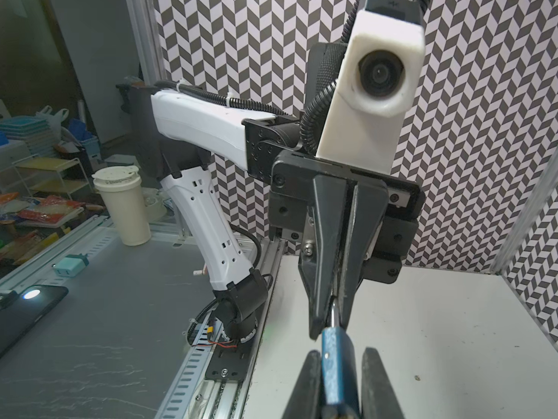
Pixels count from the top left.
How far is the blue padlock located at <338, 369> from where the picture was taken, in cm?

7 centimeters

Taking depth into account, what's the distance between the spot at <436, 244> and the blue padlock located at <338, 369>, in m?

0.83 meters

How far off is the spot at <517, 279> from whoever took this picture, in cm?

63 centimeters

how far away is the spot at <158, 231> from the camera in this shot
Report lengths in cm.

86 centimeters

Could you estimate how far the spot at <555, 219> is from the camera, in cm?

54 centimeters

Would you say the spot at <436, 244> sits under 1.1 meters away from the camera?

yes

